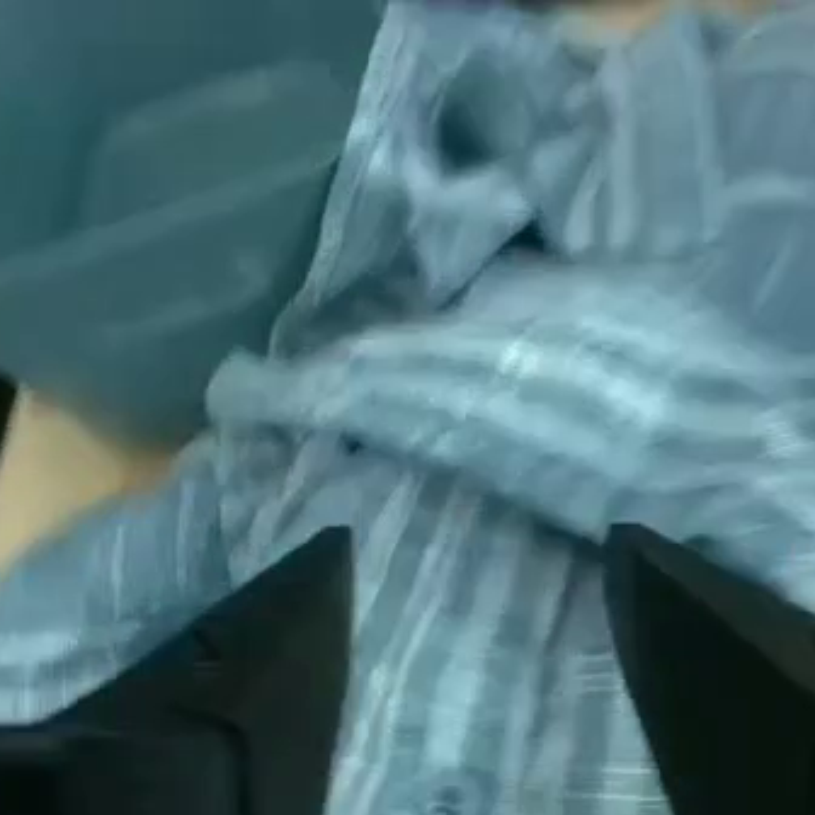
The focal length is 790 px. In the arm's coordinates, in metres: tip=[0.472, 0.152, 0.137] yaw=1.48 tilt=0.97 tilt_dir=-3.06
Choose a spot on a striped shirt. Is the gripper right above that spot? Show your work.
Striped shirt: at (622, 365)
Going straight down, the gripper lands at: (558, 721)
Gap right in the image ≈ 0.024 m
Gap up in the image ≈ 0.067 m
Image right, in the arm's axes = (cos(yaw), sin(yaw)) = (cos(1.48), sin(1.48)) = (0.091, 0.996)
Image up, in the arm's axes = (-sin(yaw), cos(yaw)) = (-0.996, 0.091)
Move = gap right × image right + gap up × image up = 0.024 × (0.091, 0.996) + 0.067 × (-0.996, 0.091) = (-0.065, 0.030) m
New position = tip + move = (0.472, 0.152) + (-0.065, 0.030) = (0.407, 0.182) m
Distance to move = √((-0.065)² + 0.030²) = 0.072 m
Lined up (within 0.02 m)? 0.072 ≥ 0.02, so no
